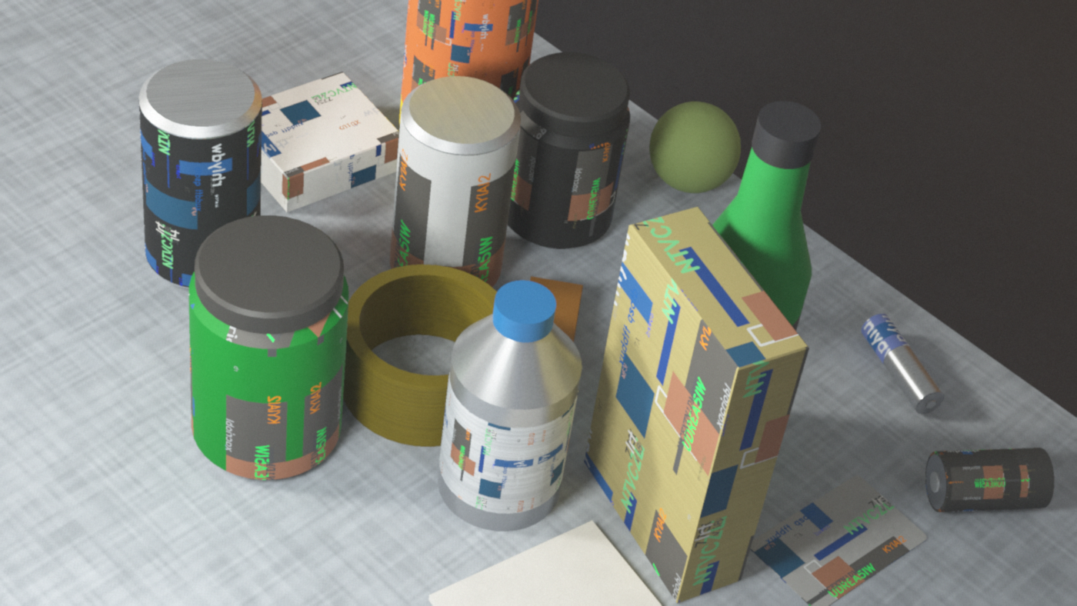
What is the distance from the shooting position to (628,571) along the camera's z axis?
3.386 feet

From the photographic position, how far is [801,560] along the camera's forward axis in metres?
1.054

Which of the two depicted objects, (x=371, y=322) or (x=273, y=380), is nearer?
(x=273, y=380)

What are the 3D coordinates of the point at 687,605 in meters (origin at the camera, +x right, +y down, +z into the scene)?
(0.076, 0.155, 1.026)

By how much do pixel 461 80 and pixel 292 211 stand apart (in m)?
0.153

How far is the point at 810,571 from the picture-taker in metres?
1.050

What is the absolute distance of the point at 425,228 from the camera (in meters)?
1.119

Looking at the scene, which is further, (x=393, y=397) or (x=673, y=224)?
(x=393, y=397)

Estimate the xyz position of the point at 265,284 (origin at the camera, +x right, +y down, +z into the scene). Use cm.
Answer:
(-13.4, -0.9, 98.0)

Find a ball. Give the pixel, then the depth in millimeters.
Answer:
[695,147], 1214 millimeters

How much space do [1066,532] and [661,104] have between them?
4.219 feet

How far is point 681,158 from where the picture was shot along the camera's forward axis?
121.7 centimetres

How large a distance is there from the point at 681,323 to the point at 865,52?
1.558 meters

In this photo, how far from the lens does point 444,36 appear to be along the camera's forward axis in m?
1.156

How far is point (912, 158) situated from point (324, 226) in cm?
123.8

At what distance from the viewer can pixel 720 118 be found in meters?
1.224

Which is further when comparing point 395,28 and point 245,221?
point 395,28

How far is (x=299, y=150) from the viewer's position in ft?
3.940

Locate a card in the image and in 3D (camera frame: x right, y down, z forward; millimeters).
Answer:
(837, 542), at (159, 128, 1066)
